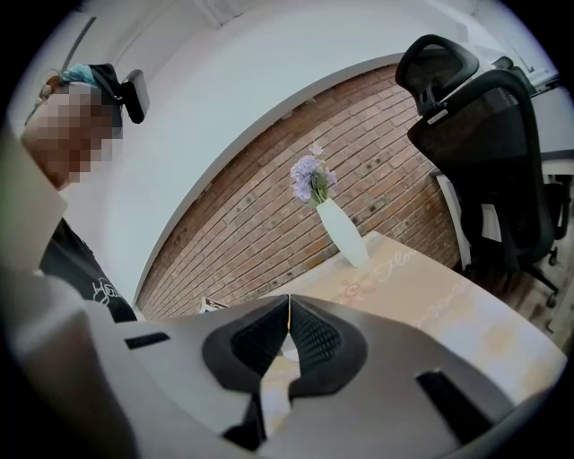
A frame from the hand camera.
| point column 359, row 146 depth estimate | 22.7in. |
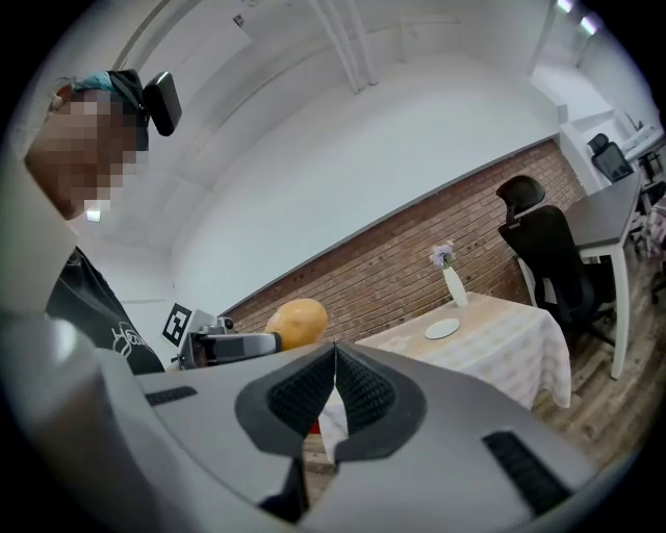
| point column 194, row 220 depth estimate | 74.9in. |
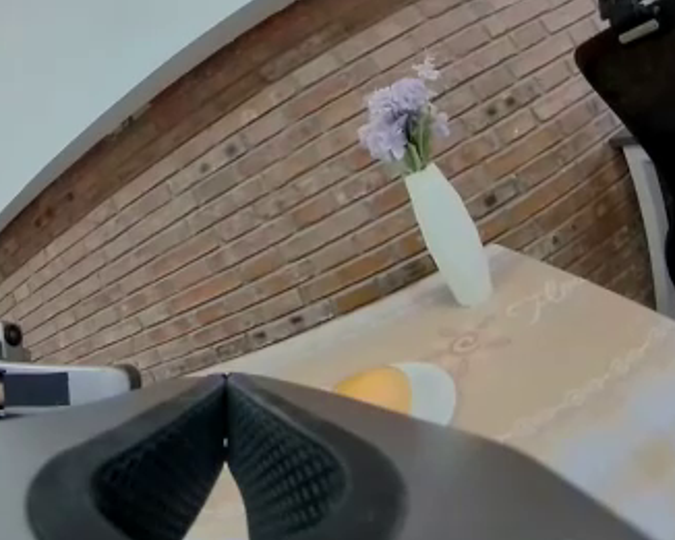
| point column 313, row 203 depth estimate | 30.0in. |
